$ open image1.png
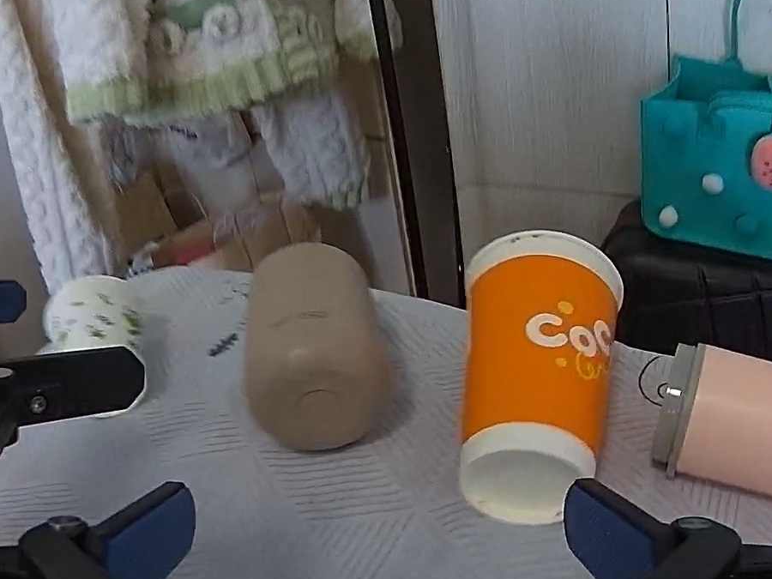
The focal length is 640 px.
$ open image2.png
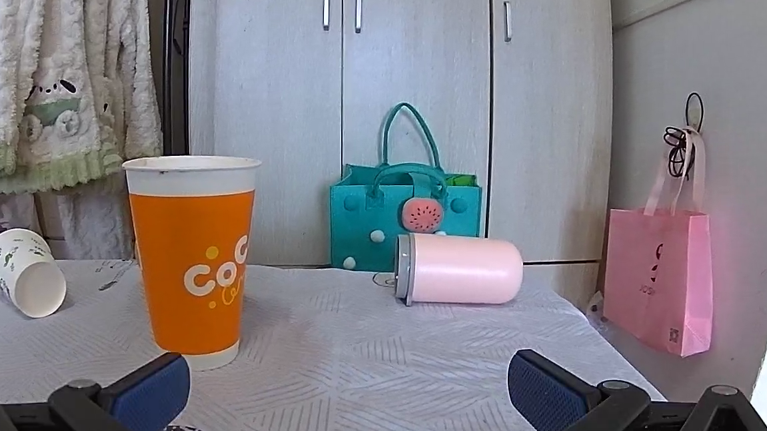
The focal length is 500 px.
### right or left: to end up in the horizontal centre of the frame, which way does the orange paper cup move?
right

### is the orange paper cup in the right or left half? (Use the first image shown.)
right

